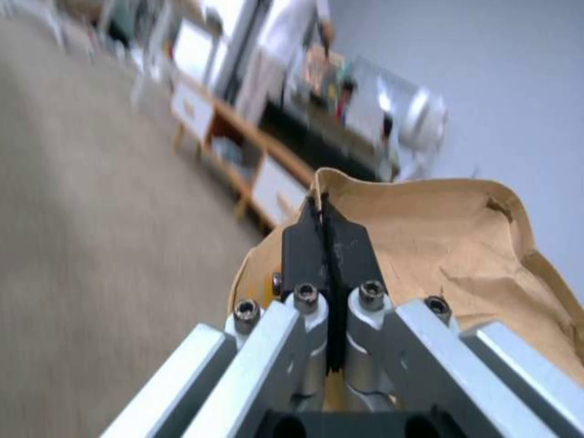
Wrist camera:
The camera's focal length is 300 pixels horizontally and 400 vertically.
- point x=159, y=131 distance from viewpoint (centimetres): 205
- more remote of point x=118, y=122 and point x=79, y=139: point x=118, y=122
- point x=116, y=85/point x=81, y=120 farther from lens: point x=116, y=85
- point x=210, y=22 z distance from camera (centimetres): 258
- sensor-to-point x=24, y=355 distance (centimetres): 52
- est. distance point x=79, y=139 to point x=81, y=120 (centimetres): 21
- measured distance point x=210, y=22 to point x=159, y=131 (centimetres): 100
